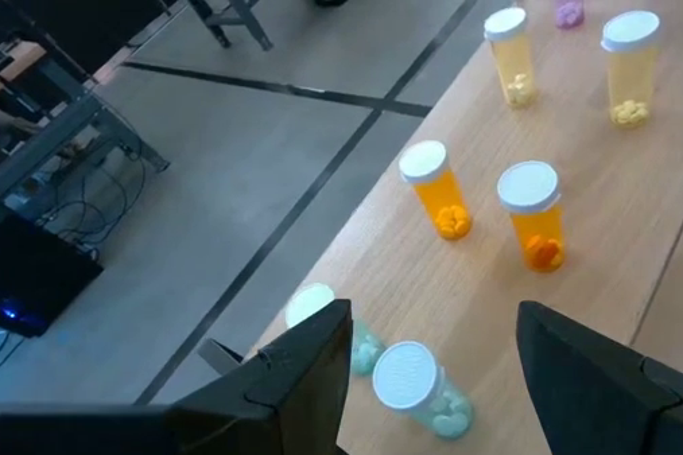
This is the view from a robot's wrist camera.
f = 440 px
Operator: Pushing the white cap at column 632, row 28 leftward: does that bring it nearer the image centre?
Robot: yes
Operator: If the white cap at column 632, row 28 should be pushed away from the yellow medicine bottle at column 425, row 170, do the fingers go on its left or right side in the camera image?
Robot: left
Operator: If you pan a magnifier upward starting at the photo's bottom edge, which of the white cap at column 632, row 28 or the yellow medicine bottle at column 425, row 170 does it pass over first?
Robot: the yellow medicine bottle
